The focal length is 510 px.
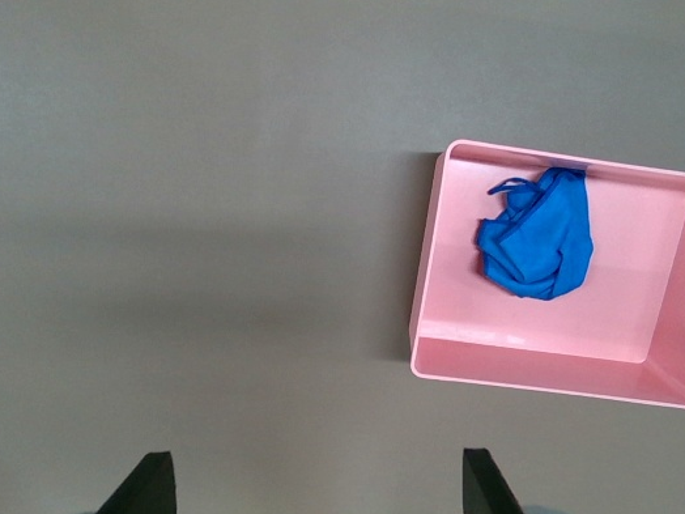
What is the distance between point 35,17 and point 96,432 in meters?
0.497

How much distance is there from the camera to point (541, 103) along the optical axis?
1.860 feet

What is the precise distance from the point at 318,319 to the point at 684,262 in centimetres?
43.7

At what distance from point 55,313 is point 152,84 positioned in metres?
0.302

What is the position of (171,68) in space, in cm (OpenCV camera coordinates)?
(-18.8, -20.7, 56.7)

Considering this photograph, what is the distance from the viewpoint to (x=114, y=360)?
0.634m

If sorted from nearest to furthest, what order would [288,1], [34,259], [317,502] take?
[288,1] → [34,259] → [317,502]

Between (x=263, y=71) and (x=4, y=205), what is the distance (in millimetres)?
344

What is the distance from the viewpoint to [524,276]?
21.95 inches

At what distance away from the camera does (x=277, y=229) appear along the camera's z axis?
59.8cm

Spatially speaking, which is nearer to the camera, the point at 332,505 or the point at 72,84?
the point at 72,84

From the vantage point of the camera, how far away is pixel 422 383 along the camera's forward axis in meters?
0.633

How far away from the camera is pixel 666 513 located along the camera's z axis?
0.663 meters

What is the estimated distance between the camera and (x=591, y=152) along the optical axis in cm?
57.6

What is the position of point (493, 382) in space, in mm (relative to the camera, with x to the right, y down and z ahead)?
(161, 134, 531)

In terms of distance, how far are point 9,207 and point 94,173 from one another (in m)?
0.112

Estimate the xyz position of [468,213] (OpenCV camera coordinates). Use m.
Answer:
(0.147, -0.050, 0.590)

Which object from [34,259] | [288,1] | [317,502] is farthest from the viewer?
[317,502]

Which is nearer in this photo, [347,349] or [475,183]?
[475,183]

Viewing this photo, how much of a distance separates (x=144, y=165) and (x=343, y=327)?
300 mm

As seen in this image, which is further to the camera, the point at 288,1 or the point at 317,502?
the point at 317,502

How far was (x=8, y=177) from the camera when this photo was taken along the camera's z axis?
593 mm

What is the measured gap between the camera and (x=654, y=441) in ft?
2.109
